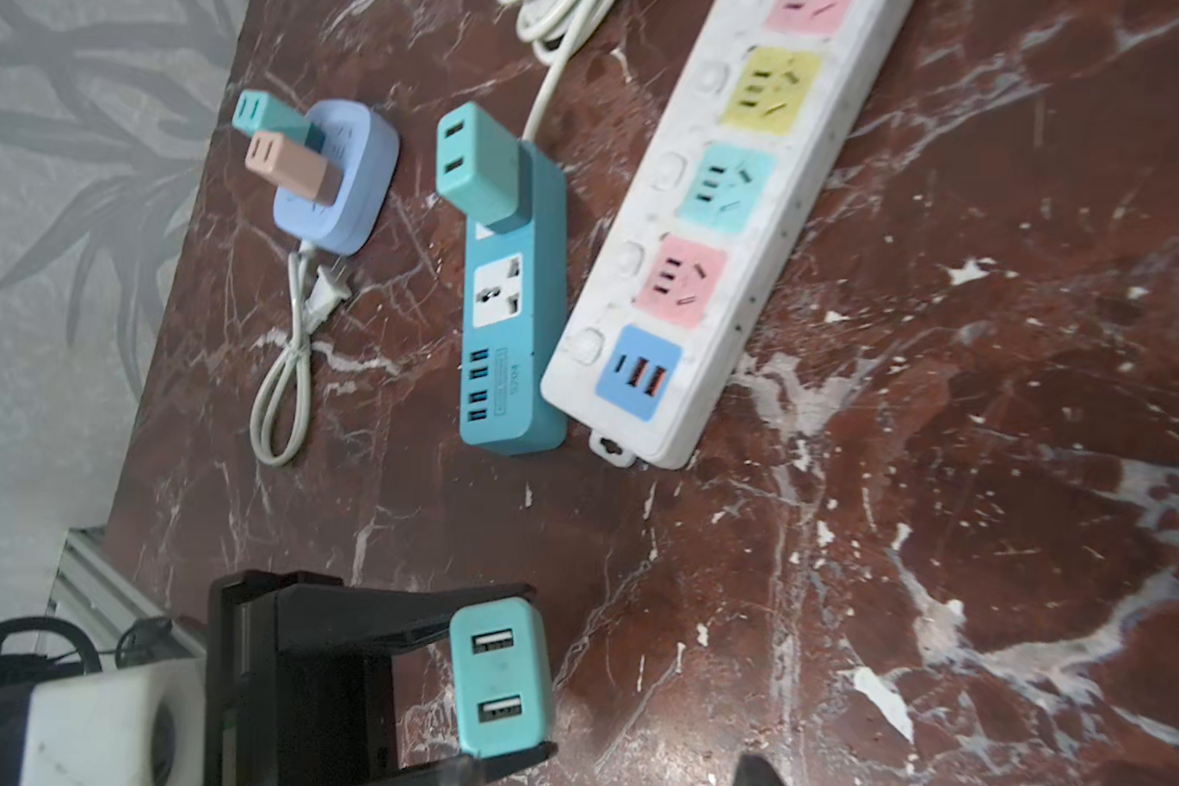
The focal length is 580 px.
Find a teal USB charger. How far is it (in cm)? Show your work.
Pixel: (497, 640)
Endpoints: (454, 682), (549, 672)
Span in the image = sqrt((549 - 454)^2 + (682 - 672)^2) = 96 px
True span ≈ 2.8 cm
Distance = focal length * true span / span in the image = 580 * 2.8 / 96 = 16.9 cm
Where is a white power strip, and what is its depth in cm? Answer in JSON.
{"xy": [813, 1], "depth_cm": 24.9}
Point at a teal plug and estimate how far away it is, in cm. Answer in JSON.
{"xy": [262, 112], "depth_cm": 39.9}
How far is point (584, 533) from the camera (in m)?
0.303
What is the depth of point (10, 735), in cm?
11.0
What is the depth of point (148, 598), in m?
0.530
